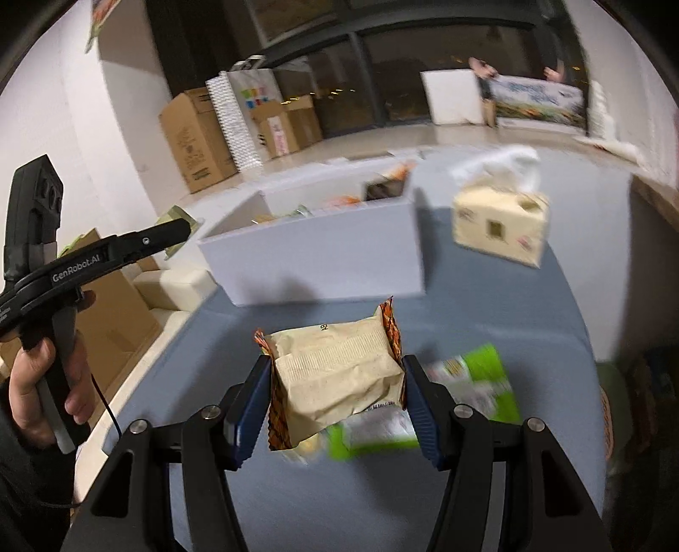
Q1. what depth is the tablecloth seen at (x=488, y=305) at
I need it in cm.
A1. 25.4 centimetres

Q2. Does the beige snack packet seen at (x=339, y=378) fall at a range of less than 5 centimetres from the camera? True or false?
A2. False

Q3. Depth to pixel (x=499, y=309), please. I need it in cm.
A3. 24.4 centimetres

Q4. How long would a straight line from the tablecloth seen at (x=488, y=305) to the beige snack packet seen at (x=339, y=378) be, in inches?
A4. 8.7 inches

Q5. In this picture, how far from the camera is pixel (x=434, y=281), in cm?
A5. 31.0 centimetres

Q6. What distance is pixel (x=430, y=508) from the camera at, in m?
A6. 0.128 metres

